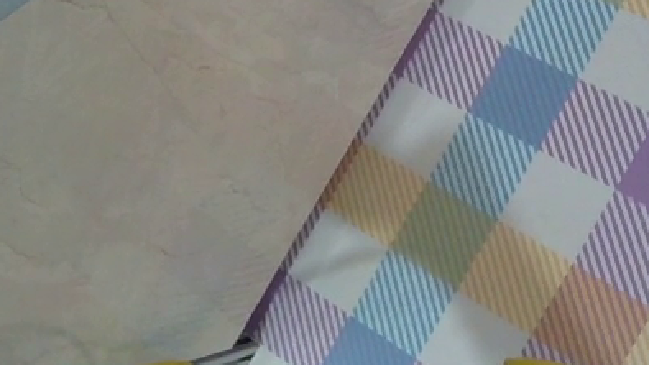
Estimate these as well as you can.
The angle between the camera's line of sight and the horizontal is 19 degrees.
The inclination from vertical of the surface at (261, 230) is 90 degrees.
